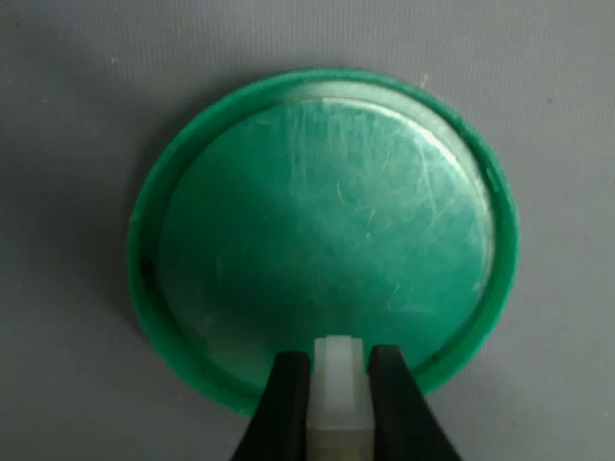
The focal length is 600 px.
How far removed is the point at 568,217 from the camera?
14.4 cm

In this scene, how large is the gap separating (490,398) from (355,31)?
104 mm

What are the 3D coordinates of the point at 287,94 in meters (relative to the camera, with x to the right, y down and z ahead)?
(-0.004, -0.028, 0.123)

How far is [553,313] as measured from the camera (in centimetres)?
15.5

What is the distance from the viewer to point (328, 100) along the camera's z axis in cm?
12.5

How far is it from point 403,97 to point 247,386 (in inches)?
3.16

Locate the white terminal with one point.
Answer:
[339,393]

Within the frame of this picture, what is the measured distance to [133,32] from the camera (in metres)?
0.119

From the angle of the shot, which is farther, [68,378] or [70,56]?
[68,378]

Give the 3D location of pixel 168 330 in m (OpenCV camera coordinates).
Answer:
(-0.033, 0.024, 0.142)

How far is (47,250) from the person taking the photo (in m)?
0.135

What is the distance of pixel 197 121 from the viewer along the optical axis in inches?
4.88

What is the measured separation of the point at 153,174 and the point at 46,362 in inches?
2.24

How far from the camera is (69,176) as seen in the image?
0.129 meters

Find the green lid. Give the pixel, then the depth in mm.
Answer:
(320, 232), 137 mm

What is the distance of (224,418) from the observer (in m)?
0.159

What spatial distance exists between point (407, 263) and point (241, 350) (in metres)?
0.046

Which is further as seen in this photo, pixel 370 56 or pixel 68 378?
pixel 68 378
